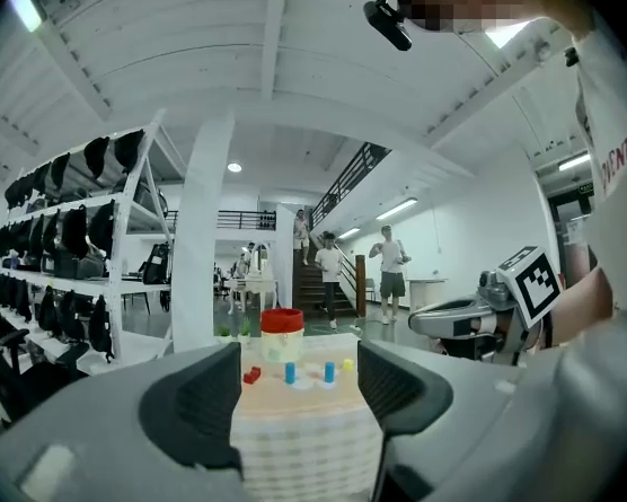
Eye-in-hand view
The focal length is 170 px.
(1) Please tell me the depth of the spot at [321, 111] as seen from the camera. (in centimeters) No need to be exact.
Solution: Roughly 146 cm
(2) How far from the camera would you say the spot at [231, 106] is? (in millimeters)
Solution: Roughly 1214 mm
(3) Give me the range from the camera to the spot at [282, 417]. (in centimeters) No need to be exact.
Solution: Roughly 29 cm
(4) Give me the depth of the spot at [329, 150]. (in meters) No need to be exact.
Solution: Roughly 6.07 m
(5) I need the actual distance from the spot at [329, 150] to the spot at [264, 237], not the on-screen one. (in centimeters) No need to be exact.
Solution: Roughly 428 cm
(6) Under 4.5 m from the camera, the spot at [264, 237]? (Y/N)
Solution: N
